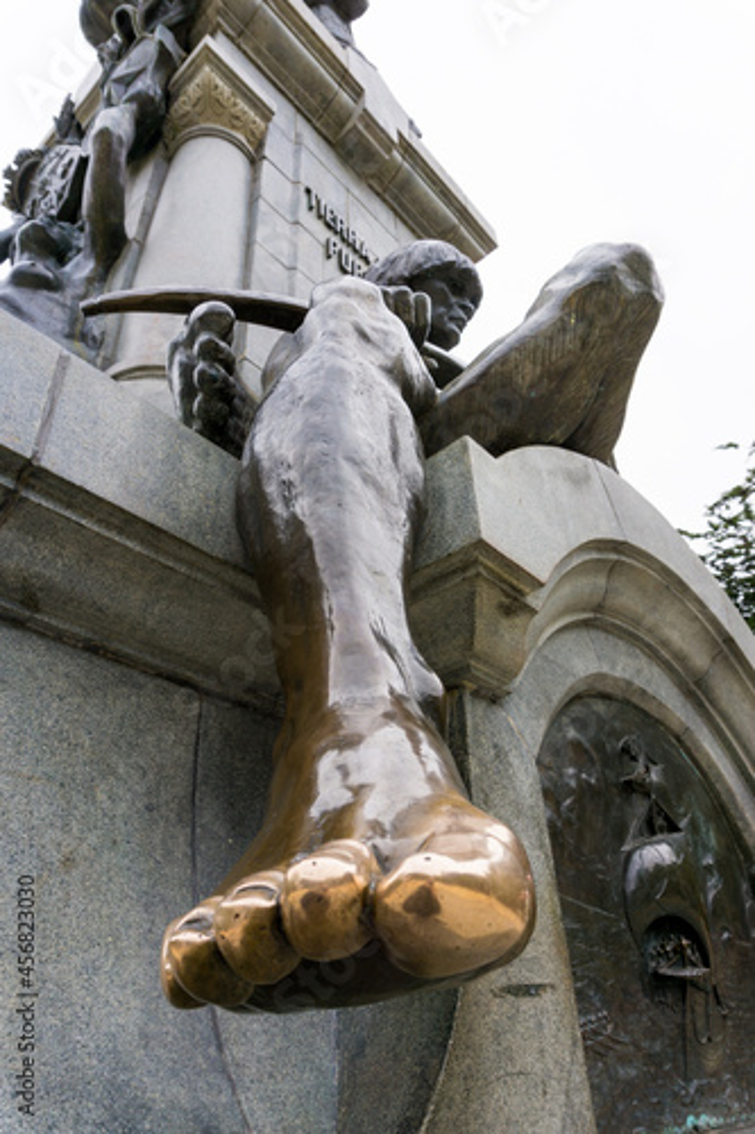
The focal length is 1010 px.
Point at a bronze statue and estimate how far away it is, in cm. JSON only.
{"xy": [348, 629], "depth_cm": 175.1}
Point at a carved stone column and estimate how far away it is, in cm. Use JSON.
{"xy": [198, 202], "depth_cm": 439.8}
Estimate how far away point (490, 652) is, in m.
2.350
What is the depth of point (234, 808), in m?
2.267
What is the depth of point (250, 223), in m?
4.556
